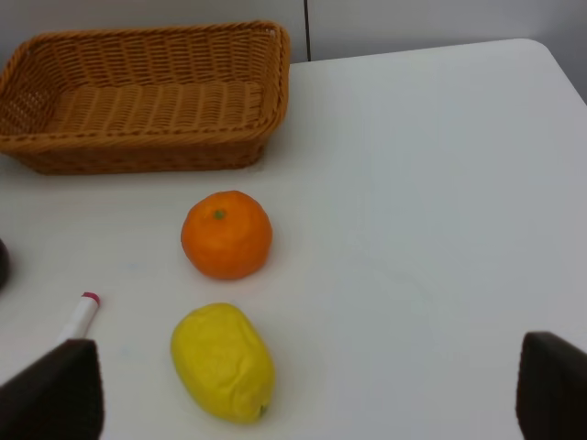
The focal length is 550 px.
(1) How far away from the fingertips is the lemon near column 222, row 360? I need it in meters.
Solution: 0.238 m.
